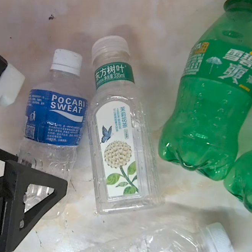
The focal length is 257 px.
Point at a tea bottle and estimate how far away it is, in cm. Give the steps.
Position in the image: (120, 145)
Opposite edges: (105, 37), (130, 209)
Size in the image = sqrt((130 - 105)^2 + (209 - 37)^2) = 174 px
Physical size ≈ 16.0 cm
Distance = focal length * physical size / size in the image = 257 * 16.0 / 174 = 23.6 cm
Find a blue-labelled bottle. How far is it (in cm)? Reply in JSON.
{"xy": [55, 117], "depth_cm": 24.4}
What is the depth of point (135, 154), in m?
0.215
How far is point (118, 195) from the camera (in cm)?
21.3
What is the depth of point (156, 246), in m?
0.254
